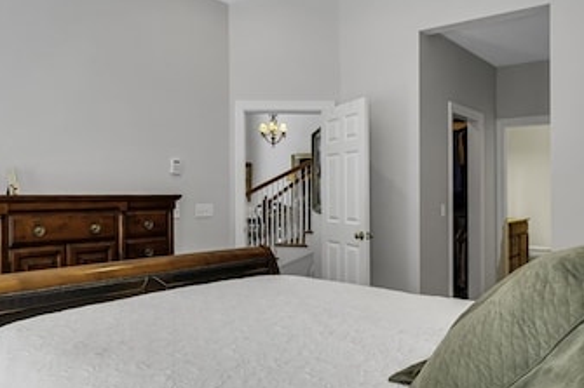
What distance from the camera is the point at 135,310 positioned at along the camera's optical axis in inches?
68.7

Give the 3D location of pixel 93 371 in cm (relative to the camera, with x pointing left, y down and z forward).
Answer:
(47, 42, 119)

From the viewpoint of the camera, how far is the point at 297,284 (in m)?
2.36

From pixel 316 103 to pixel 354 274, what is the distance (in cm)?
152

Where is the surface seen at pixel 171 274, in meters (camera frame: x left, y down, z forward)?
(0.54, 0.36, 2.32)

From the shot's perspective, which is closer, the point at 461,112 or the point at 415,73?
the point at 415,73

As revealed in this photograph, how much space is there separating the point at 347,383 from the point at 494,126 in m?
5.44

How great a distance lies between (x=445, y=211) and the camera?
471cm

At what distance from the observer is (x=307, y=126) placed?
9.70 metres

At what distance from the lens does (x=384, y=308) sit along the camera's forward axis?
6.33 feet

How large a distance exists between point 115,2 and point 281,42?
1.44 metres

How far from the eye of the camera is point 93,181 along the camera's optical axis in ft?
12.3

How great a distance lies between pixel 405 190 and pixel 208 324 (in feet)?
9.73

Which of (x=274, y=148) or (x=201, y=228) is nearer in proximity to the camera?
(x=201, y=228)

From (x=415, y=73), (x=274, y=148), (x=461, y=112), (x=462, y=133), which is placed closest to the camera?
(x=415, y=73)

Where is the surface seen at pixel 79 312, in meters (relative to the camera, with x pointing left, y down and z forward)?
(0.71, 0.39, 1.69)

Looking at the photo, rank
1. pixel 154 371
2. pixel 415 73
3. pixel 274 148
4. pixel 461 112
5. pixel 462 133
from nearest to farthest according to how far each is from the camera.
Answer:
1. pixel 154 371
2. pixel 415 73
3. pixel 461 112
4. pixel 462 133
5. pixel 274 148

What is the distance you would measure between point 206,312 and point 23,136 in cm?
227

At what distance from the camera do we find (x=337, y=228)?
4.44 metres

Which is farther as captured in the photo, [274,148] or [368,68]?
[274,148]

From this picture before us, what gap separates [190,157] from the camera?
4.45 m

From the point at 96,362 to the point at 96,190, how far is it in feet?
8.98

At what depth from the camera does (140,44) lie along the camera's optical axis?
4106 mm
